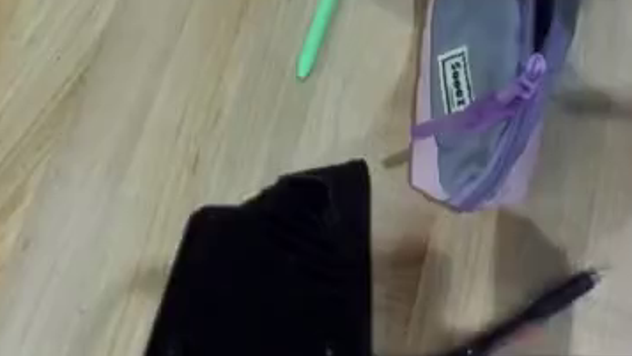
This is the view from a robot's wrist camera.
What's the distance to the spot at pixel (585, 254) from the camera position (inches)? 14.7
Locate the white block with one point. not in this picture
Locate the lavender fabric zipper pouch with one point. (493, 18)
